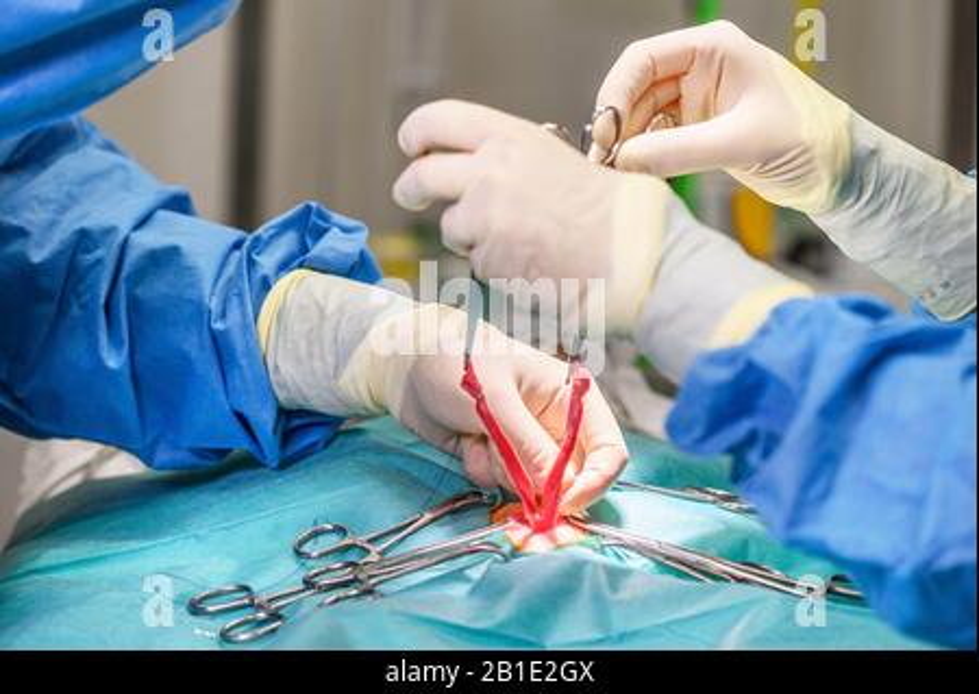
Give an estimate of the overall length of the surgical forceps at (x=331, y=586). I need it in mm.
176 mm or so.
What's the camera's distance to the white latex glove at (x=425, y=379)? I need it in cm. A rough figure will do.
I'd say 121 cm.
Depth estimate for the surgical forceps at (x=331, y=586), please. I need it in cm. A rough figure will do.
About 111 cm.
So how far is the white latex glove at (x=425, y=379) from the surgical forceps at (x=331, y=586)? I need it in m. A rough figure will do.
About 0.15 m.
